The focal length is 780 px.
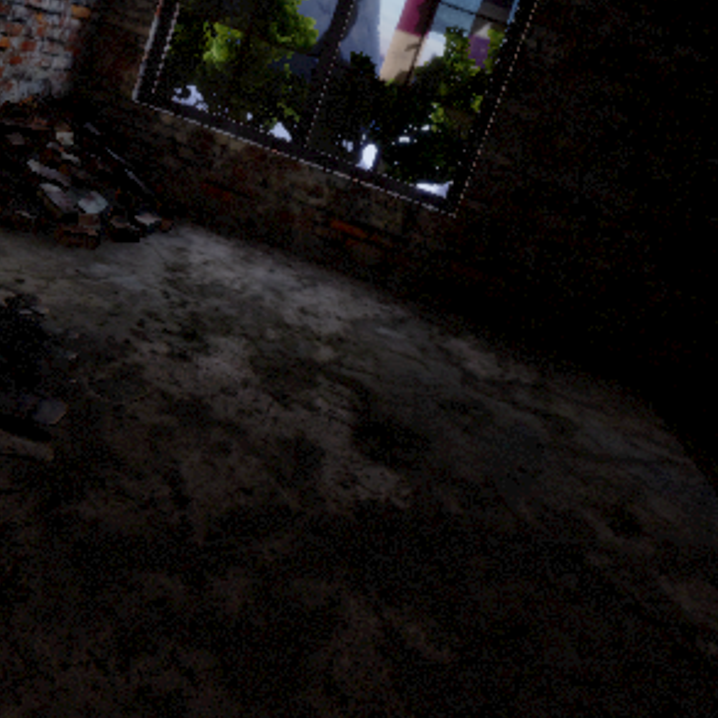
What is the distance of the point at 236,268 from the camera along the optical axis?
203 inches

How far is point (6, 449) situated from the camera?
2.51 meters

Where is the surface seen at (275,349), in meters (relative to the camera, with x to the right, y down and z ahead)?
(-0.44, -0.07, 4.08)

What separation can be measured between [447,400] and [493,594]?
1.60 m

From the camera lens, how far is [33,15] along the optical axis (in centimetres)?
464

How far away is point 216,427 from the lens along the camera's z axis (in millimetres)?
3124

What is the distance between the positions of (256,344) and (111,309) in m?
0.74

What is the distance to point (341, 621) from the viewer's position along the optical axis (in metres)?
2.37

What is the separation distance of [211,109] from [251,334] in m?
18.7

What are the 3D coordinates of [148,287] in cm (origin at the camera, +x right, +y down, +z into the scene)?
(-116, -40, 425)

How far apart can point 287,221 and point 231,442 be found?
10.3 feet

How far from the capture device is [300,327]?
14.8 feet

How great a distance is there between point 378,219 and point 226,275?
1438mm

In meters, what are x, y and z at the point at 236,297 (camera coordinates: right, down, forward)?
(-0.73, -0.38, 4.61)

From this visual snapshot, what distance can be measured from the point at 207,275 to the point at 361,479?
212 cm

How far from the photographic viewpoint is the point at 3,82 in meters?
4.64

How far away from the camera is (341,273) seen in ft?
19.6

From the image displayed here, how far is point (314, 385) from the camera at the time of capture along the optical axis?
383cm
